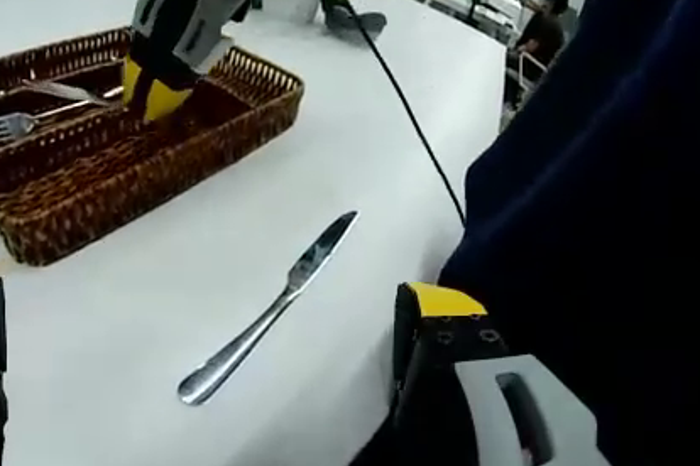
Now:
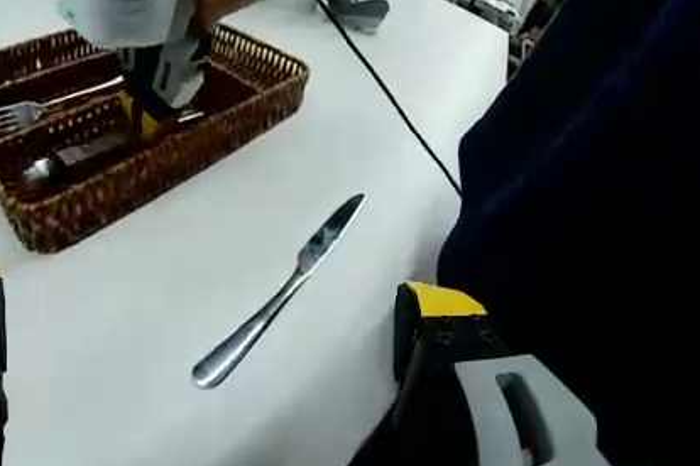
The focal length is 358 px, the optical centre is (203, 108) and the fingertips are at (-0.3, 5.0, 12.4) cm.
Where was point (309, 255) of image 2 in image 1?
[299, 273]
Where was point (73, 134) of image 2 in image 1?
[65, 147]
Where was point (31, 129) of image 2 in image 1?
[22, 141]
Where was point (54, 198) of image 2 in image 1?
[44, 212]
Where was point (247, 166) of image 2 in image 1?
[240, 182]
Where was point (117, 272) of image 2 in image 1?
[106, 286]
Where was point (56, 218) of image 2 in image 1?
[45, 232]
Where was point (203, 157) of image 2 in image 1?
[195, 173]
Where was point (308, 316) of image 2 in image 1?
[302, 328]
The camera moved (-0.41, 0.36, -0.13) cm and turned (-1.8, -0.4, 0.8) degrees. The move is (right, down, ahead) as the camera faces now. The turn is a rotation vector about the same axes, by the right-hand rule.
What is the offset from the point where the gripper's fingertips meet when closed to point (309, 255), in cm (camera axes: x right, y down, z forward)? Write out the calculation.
In image 1: (299, 273)
Lens distortion: too large to triangulate
Estimated depth ≈ 25.2 cm
Right of the camera ≈ 8.1 cm
Down from the camera ≈ 11.4 cm
From the fingertips = (right, down, depth) - fingertips = (8.1, 11.4, 25.2) - (-0.3, 5.0, 12.4) = (8.4, 6.4, 12.8) cm
Is that point where the fingertips would close? no
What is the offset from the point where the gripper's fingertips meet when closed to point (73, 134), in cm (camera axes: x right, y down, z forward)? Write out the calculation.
In image 1: (65, 147)
Lens distortion: small
With the camera's turn undone = (65, 147) rotated by (1.8, 0.4, -0.8) degrees = (69, 137)
Disparity in x = 69 - 73 = -4 px, too small to triangulate
Estimated depth ≈ 30.2 cm
Right of the camera ≈ -11.6 cm
Down from the camera ≈ 2.3 cm
From the fingertips = (right, down, depth) - fingertips = (-11.6, 2.3, 30.2) - (-0.3, 5.0, 12.4) = (-11.3, -2.7, 17.8) cm
Is that point where the fingertips would close? no
